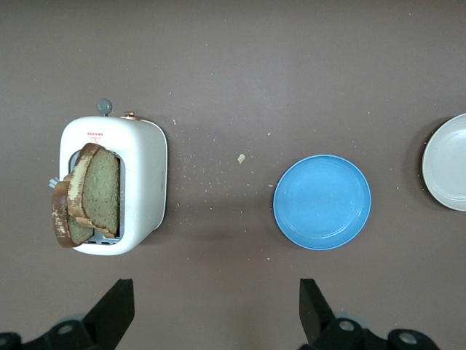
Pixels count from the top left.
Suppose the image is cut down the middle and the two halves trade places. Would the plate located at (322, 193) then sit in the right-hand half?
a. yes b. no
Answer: b
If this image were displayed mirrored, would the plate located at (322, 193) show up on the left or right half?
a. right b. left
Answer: b
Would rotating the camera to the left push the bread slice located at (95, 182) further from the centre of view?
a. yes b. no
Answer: b
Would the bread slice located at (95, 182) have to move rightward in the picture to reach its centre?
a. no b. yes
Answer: b
